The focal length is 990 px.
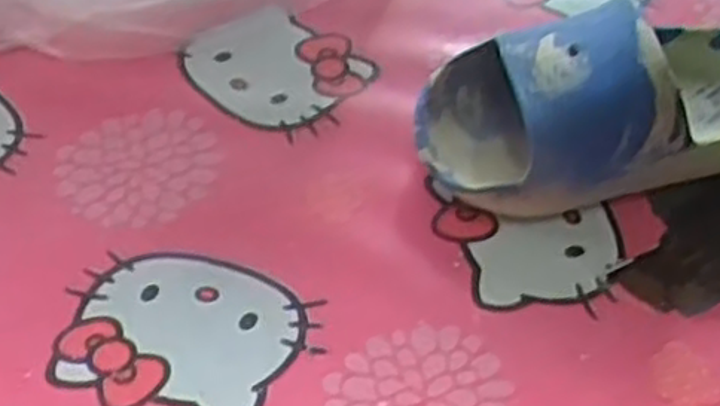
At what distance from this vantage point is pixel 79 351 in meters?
0.37

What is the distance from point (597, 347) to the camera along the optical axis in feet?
1.23

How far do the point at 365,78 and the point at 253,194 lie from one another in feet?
0.28

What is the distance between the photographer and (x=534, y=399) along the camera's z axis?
360 millimetres

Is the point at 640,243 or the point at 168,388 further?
the point at 640,243

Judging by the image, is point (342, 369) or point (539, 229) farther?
point (539, 229)

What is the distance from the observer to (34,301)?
38.3 centimetres

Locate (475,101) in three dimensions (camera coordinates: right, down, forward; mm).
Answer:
(51, -45, 437)

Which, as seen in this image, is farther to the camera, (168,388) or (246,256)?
(246,256)

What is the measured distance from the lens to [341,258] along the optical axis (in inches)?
15.74

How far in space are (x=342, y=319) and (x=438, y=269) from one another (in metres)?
0.04

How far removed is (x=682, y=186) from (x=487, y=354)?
123 millimetres

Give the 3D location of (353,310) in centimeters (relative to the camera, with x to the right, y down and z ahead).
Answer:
(-0.3, 4.2, 38.5)

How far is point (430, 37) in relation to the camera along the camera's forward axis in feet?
1.60

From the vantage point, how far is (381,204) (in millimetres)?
419

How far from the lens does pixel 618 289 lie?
390mm

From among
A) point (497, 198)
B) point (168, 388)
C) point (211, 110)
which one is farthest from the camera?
point (211, 110)

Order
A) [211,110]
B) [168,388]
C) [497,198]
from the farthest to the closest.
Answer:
1. [211,110]
2. [497,198]
3. [168,388]

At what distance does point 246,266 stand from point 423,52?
0.494 feet

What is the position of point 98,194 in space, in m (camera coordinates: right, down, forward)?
(-0.108, -0.004, 0.416)

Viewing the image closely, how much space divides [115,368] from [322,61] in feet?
0.59

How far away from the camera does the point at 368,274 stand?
0.40 metres

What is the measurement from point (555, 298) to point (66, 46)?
0.822 feet
